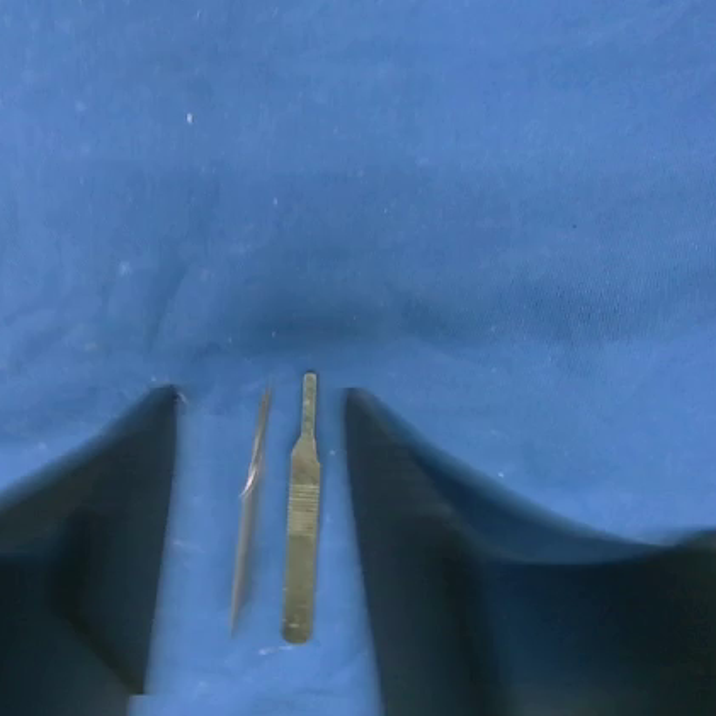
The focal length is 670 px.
(1) Would the gripper have to move left or right to meet the cloth near x=50, y=160?
Solution: left
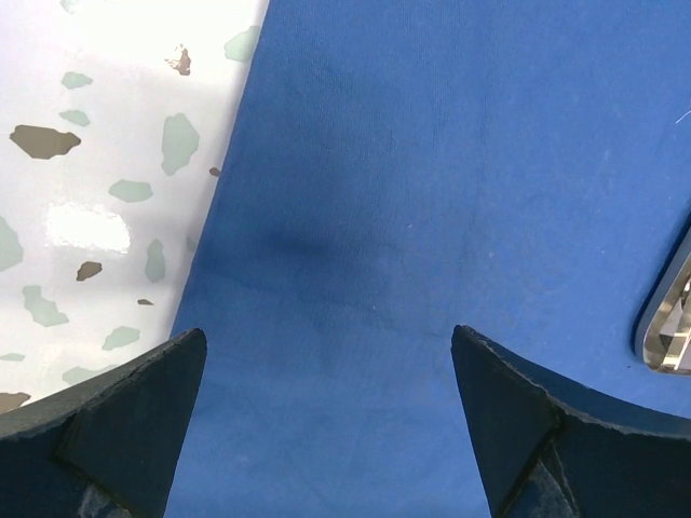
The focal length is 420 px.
(2) Would the gripper have to move left or right to meet the cloth near x=445, y=164?
Solution: right
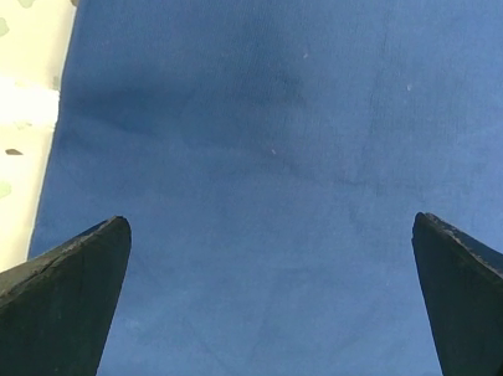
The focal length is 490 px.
(3) Would the gripper have to move left or right to meet the cloth near x=338, y=37?
Solution: right
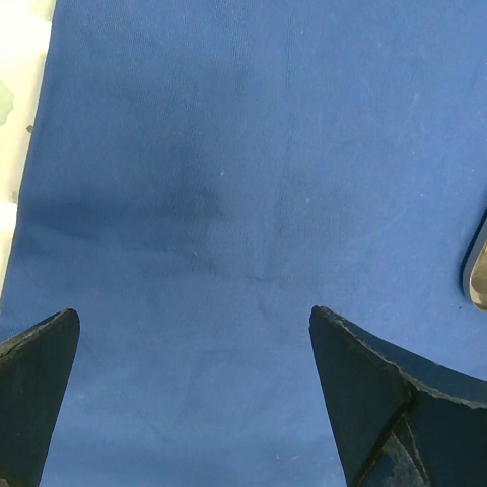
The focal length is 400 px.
(4) Would the gripper have to move left or right to meet the cloth near x=242, y=164?
Solution: right
